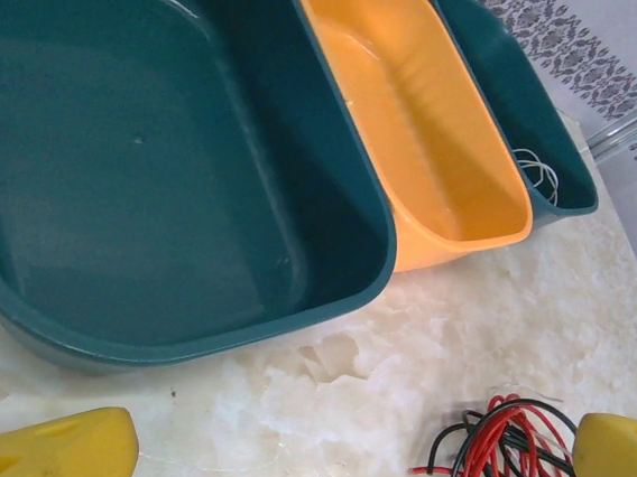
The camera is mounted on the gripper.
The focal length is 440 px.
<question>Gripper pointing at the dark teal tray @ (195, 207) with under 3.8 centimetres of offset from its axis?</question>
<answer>Nope.</answer>
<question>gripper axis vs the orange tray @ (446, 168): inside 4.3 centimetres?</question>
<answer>Nope.</answer>
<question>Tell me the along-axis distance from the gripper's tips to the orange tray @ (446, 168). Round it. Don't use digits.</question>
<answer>Thirty centimetres.</answer>
